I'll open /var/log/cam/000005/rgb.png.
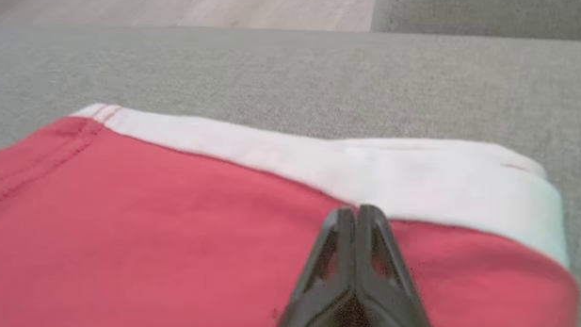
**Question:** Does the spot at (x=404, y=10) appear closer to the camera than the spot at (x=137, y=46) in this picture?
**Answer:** No

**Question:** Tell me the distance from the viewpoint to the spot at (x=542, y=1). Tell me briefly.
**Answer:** Estimated at 30.9 centimeters.

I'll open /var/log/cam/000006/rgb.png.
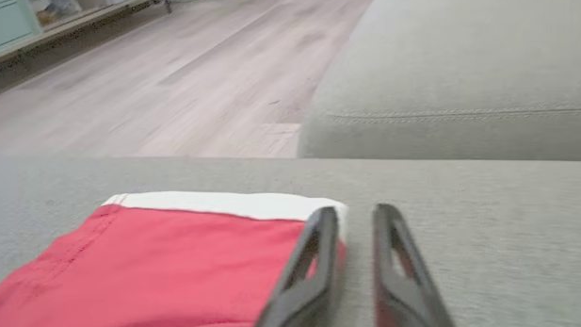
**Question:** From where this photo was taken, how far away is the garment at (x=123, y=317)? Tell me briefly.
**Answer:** Somewhere near 18.2 centimeters.

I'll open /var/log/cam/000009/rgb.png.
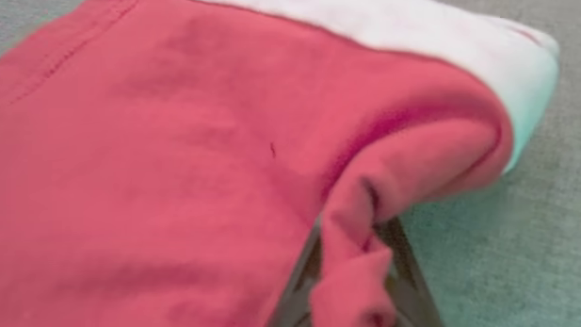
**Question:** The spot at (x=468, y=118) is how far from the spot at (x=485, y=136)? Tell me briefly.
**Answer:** Estimated: 0.5 centimeters.

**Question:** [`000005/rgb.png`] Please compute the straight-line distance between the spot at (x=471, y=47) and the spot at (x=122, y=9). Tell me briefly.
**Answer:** ~128.6 centimeters

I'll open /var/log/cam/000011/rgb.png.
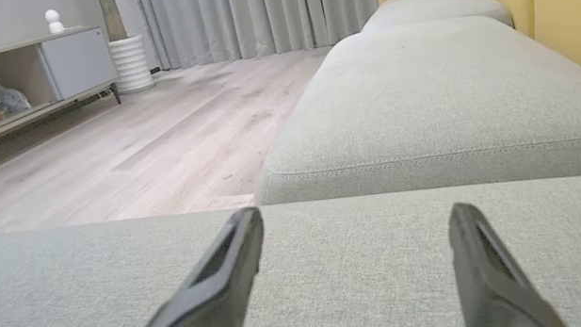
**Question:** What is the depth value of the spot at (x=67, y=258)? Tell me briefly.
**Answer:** Maybe 43.5 centimeters.

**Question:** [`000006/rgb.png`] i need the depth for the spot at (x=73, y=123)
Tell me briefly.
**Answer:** Around 162.8 centimeters.

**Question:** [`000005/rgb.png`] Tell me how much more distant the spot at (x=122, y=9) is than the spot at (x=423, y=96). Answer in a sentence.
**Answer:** The gap is 114.6 centimeters.

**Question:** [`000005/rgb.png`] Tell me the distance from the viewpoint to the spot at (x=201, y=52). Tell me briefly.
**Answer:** Depth: 25.4 centimeters.

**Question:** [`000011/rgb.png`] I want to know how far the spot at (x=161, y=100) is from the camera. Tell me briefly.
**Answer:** About 301.5 centimeters from the camera.

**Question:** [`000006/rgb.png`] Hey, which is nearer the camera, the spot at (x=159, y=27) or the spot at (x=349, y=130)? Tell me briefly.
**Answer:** The spot at (x=349, y=130).

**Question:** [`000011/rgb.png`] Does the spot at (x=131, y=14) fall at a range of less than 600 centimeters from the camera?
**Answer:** Yes

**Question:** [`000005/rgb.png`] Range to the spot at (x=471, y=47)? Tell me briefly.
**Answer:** Roughly 20.0 centimeters from the viewpoint.

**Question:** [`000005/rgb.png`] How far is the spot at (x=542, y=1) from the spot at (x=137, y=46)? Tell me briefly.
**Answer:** Straight line: 26.9 centimeters.

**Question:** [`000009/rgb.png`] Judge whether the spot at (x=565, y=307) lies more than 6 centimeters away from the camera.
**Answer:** Yes

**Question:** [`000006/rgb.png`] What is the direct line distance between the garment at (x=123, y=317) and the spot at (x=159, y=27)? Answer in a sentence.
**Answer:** The distance is about 273.9 centimeters.

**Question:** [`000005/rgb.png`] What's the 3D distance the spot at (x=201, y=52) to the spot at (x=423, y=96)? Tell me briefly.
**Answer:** Just about 13.0 centimeters.

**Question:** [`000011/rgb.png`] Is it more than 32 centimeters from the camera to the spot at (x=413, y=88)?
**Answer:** Yes

